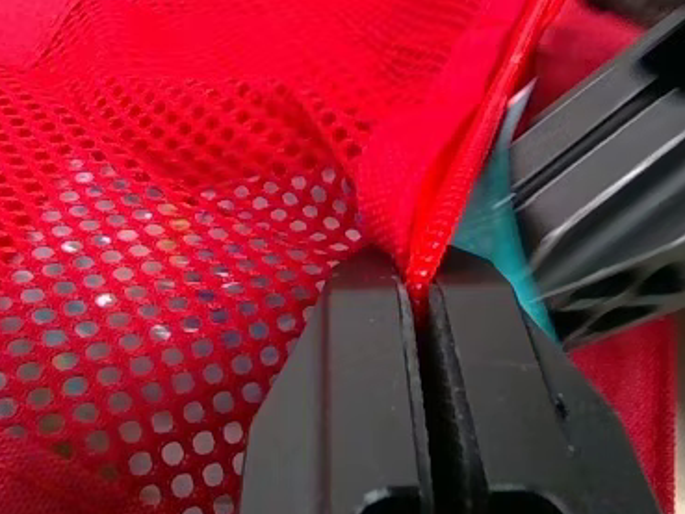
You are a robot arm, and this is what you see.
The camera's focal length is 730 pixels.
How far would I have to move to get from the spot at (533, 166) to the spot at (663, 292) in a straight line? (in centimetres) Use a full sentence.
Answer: The 3D distance between the spot at (533, 166) and the spot at (663, 292) comes to 2.5 cm.
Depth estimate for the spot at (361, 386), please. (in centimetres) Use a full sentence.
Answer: The distance from the camera to the spot at (361, 386) is 6.4 cm.
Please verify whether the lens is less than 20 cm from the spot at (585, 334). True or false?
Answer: true
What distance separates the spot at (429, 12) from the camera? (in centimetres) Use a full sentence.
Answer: Measured from the camera, the spot at (429, 12) is 15.5 cm away.
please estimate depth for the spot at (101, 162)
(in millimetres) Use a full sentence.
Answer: Measured from the camera, the spot at (101, 162) is 126 mm away.
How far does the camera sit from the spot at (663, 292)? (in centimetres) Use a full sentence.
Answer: The spot at (663, 292) appears at a camera distance of 10.2 cm.
